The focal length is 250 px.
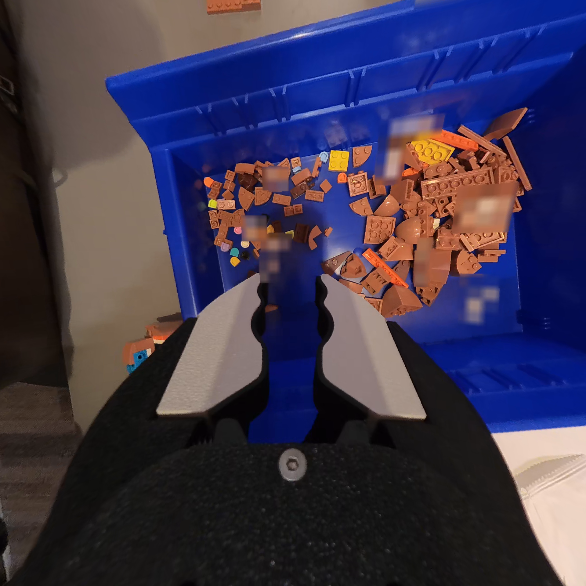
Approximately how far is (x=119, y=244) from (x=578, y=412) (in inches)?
14.07

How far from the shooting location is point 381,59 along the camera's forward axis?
13.5 cm

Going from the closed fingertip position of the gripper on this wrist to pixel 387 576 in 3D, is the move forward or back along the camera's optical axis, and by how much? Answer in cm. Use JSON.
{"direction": "back", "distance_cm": 10.7}

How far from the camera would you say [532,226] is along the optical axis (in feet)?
0.63

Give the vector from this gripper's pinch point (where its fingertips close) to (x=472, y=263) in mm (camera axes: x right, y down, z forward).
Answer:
(152, -16, 65)

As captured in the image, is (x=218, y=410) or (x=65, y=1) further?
(x=65, y=1)

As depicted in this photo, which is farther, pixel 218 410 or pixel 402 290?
pixel 402 290

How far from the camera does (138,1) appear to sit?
0.723 feet

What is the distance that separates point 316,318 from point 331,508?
186 millimetres

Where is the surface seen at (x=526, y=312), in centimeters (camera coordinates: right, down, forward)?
(19.6, 1.7, 20.7)

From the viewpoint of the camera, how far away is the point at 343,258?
220 millimetres

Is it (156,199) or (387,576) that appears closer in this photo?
(387,576)

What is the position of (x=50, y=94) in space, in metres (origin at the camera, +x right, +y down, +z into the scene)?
(-0.232, -0.191, 0.236)

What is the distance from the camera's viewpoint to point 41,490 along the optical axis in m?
1.24

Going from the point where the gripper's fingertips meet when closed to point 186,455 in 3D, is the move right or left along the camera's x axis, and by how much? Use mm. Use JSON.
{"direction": "left", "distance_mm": 22}

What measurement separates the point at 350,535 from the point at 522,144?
0.892 ft

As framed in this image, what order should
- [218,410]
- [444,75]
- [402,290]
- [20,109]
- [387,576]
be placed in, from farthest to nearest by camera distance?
[20,109] → [402,290] → [444,75] → [218,410] → [387,576]

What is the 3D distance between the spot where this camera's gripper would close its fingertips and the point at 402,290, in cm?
11.3

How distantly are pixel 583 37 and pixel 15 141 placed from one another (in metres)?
0.43

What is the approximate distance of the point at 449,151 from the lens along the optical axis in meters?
0.19

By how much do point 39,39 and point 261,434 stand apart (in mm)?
400

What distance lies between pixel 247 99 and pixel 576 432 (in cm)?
33.9

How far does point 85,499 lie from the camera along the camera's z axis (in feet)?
0.16

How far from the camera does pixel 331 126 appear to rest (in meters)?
0.18

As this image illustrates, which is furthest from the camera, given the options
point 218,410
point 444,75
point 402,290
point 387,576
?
point 402,290

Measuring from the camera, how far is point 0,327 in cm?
19.6

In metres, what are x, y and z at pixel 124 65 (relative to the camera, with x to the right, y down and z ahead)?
(-0.156, -0.210, 0.227)
